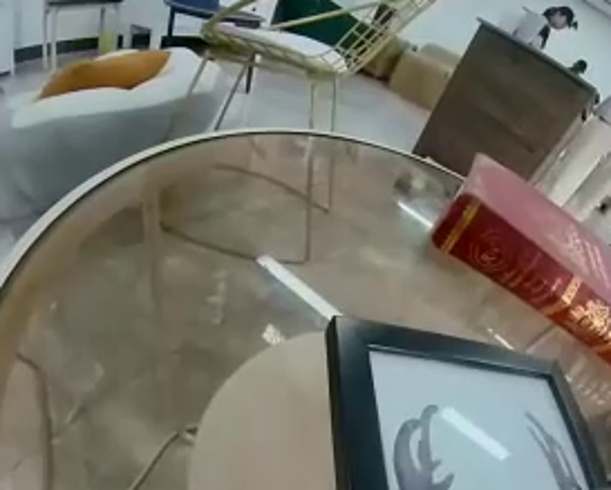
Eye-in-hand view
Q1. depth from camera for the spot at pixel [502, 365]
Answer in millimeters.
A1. Approximately 124 mm.

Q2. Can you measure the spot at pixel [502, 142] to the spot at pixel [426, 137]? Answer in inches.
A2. Approximately 12.0 in.

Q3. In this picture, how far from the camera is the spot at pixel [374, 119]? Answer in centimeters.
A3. Approximately 247.5 cm.

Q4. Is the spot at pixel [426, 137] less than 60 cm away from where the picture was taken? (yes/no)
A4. No.

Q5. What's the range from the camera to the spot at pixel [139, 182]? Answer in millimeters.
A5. Approximately 252 mm.

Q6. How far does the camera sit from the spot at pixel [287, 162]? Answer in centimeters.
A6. Approximately 37.1 cm.

